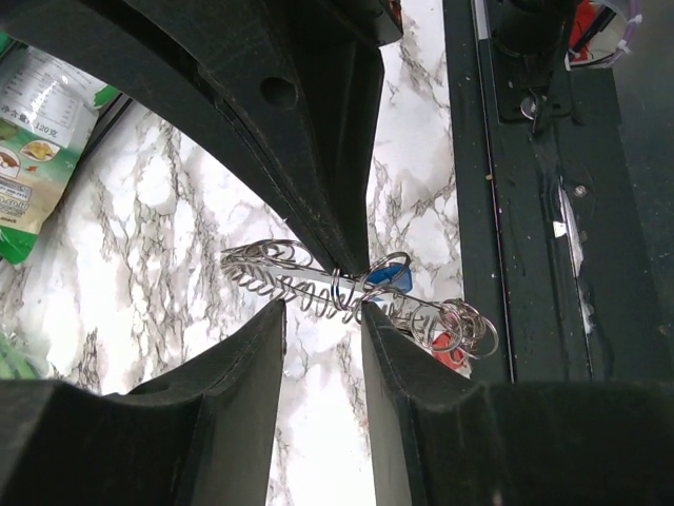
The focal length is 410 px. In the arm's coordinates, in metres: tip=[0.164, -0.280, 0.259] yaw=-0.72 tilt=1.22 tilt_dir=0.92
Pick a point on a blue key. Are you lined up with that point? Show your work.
Blue key: pixel (388, 277)
Where the gripper would land, going straight down: (380, 365)
Gap right in the image: about 0.022 m
Gap up in the image: about 0.017 m
Image right, in the arm's axes = (cos(yaw), sin(yaw)) = (cos(-0.72), sin(-0.72)) = (0.752, -0.659)
Image up, in the arm's axes = (-sin(yaw), cos(yaw)) = (0.659, 0.752)
Move = gap right * image right + gap up * image up = 0.022 * (0.752, -0.659) + 0.017 * (0.659, 0.752) = (0.028, -0.002) m
Target = tip + move = (0.164, -0.280) + (0.028, -0.002) = (0.192, -0.282) m
Length of the move = sqrt(0.028^2 + (-0.002)^2) = 0.028 m
Lined up (within 0.02 m)? 0.028 >= 0.02, so no
